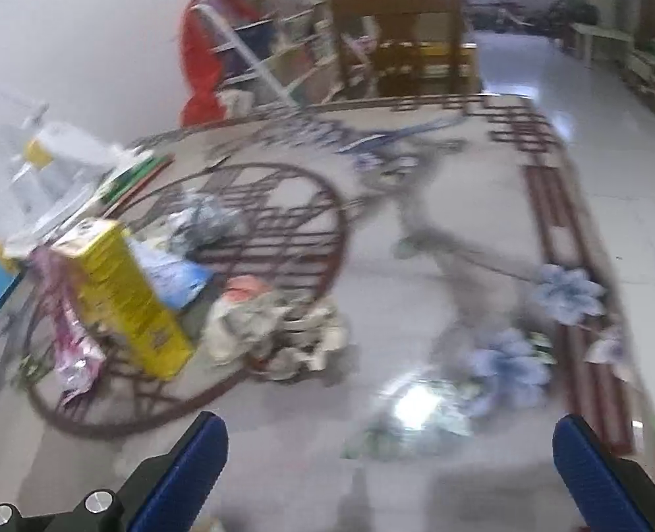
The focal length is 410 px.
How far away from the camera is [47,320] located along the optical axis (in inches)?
16.66

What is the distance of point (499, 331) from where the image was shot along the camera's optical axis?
0.885 ft

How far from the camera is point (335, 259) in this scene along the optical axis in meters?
0.370

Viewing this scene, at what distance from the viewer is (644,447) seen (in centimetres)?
17.2

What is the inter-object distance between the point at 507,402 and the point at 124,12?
3.784 ft

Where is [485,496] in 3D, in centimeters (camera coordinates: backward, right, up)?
(-18.6, 8.5, -12.7)

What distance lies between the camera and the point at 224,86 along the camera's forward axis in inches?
44.64

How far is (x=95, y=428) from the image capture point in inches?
11.20

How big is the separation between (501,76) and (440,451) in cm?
360.8

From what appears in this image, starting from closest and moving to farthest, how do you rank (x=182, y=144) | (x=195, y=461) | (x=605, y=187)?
(x=195, y=461)
(x=182, y=144)
(x=605, y=187)

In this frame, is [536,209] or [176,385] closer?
[176,385]

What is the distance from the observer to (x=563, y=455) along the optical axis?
3.44 inches

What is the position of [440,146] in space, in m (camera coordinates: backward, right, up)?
(-0.505, 0.144, 0.161)

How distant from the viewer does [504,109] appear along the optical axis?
0.579 meters

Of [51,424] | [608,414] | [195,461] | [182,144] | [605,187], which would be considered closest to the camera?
[195,461]

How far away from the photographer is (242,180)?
0.546 metres

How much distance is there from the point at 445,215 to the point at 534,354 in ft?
0.586

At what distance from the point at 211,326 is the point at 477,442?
0.180 m

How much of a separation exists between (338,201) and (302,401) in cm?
24.4

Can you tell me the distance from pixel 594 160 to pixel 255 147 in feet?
6.475

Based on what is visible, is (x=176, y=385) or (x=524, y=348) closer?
(x=524, y=348)

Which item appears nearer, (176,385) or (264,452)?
(264,452)

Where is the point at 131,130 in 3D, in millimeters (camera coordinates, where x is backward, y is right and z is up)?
(-935, -521, 358)
